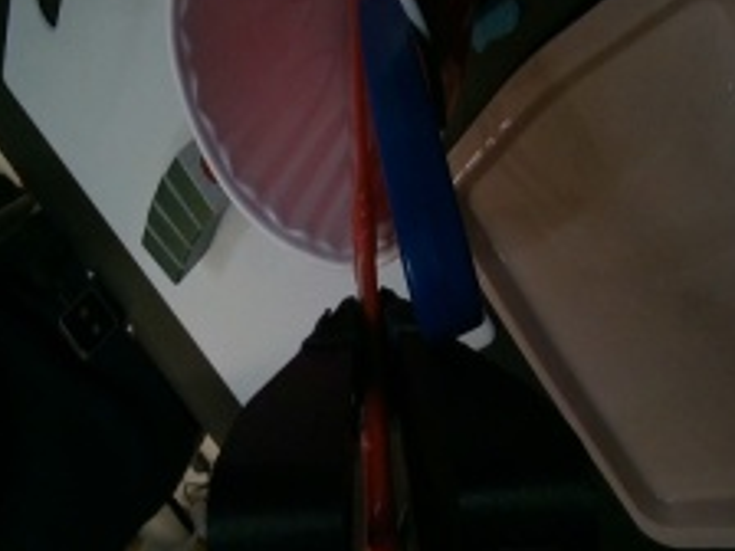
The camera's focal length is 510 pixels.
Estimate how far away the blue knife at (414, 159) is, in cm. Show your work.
True span: about 1.3 cm
Edge pixels: (382, 167), (443, 153)
Span in the image = sqrt((443 - 382)^2 + (167 - 153)^2) = 63 px
Distance from the camera = focal length * true span / span in the image = 510 * 1.3 / 63 = 10.5 cm
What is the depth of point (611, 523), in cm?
32.5
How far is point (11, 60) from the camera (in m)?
0.442
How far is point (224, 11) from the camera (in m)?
0.188
